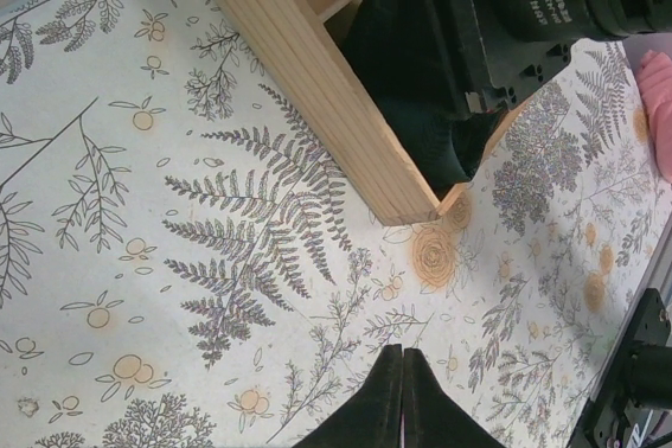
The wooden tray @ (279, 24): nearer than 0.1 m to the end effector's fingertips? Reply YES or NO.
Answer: NO
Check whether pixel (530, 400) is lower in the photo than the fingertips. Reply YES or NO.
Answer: YES
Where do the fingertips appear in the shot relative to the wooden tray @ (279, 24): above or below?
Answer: below
